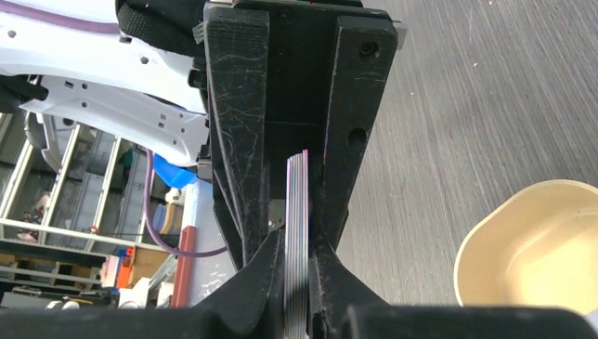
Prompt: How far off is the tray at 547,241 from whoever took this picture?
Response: 9.7 in

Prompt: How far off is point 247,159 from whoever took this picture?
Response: 5.9 in

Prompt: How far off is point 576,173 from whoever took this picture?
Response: 9.6 in

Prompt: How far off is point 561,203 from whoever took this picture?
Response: 9.0 in

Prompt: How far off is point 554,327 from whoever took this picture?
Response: 1.2 in

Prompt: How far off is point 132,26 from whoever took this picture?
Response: 8.8 in

